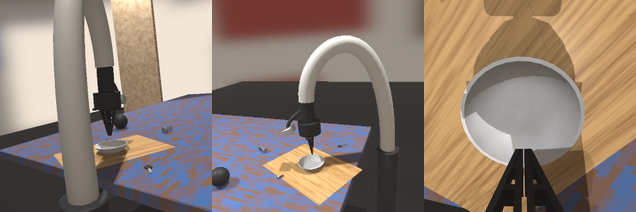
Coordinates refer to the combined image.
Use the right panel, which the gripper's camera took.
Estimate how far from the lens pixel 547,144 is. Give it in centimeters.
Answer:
15.9
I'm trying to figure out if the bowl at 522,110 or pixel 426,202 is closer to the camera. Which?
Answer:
bowl at 522,110
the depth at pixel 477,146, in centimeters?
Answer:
14.6
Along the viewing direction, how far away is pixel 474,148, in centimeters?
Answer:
17.6
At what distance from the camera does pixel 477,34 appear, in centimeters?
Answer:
13.0
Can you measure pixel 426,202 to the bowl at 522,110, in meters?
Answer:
1.403
